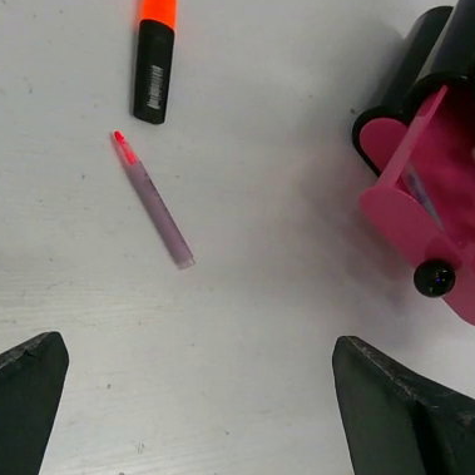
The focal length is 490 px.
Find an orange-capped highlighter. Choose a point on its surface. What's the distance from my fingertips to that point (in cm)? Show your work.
Where the fingertips would meet: pixel (197, 345), depth ≈ 14.9 cm
Orange-capped highlighter: pixel (154, 58), depth ≈ 35.2 cm
Ahead = object depth - fingertip depth = 35.2 - 14.9 = 20.3 cm
Right of the fingertips ≈ -3.8 cm
Down from the fingertips ≈ -18.4 cm
Total distance = √(ahead² + right² + down²) = √(20.3² + (-3.8)² + (-18.4)²) = 27.7 cm
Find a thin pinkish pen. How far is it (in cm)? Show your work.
Position in the image: (156, 201)
Edges: (113, 131), (188, 267)
Apparent size = √((188 - 113)² + (267 - 131)²) = 155 px
Physical size ≈ 10.7 cm
Distance from the camera = focal length × physical size / apparent size = 490 × 10.7 / 155 = 33.8 cm
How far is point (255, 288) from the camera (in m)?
0.39
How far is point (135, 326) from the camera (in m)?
0.33
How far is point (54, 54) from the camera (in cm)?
32.6
